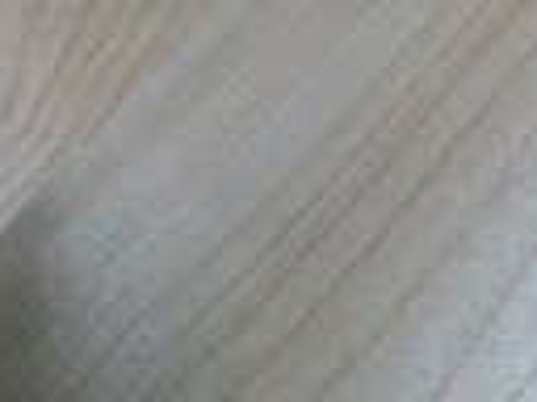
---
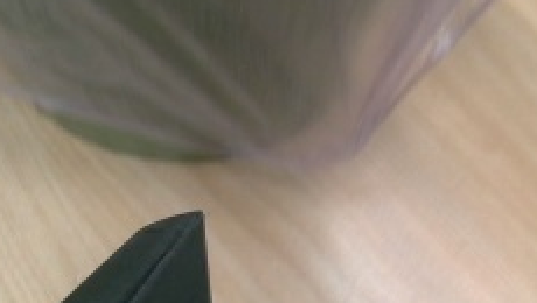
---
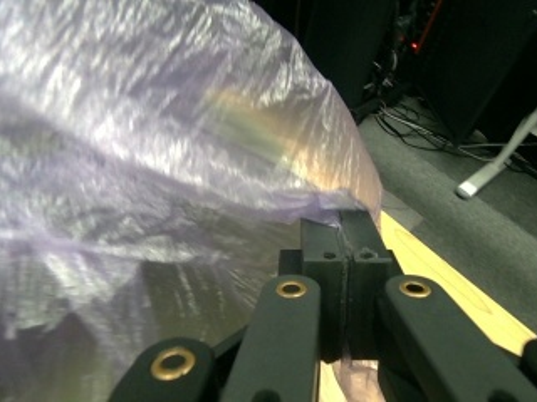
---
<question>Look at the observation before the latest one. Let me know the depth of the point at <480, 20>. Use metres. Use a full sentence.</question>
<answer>Measured from the camera, the point at <480, 20> is 0.309 m away.</answer>
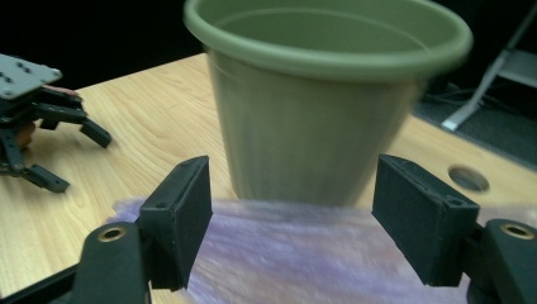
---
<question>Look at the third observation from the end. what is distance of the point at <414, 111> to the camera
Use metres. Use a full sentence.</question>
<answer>Relative to the camera, the point at <414, 111> sits at a depth of 0.262 m.</answer>
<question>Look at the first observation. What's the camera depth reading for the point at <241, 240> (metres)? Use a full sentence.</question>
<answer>The distance between the camera and the point at <241, 240> comes out to 0.104 m.</answer>
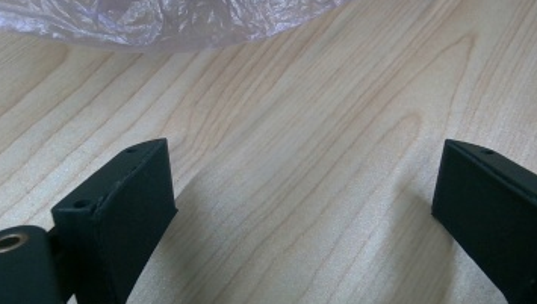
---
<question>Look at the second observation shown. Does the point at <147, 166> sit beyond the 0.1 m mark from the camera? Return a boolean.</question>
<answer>True</answer>
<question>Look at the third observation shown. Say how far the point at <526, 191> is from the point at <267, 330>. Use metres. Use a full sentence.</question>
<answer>A straight line from the point at <526, 191> to the point at <267, 330> would be 2.002 m long.</answer>
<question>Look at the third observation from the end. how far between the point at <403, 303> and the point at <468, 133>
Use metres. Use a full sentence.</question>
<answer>Going straight from the point at <403, 303> to the point at <468, 133> covers 1.731 m.</answer>
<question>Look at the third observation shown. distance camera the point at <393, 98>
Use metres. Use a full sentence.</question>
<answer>The distance between the lens and the point at <393, 98> is 1.857 m.</answer>
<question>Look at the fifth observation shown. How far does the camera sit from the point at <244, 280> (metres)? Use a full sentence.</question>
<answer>The distance between the lens and the point at <244, 280> is 0.093 m.</answer>
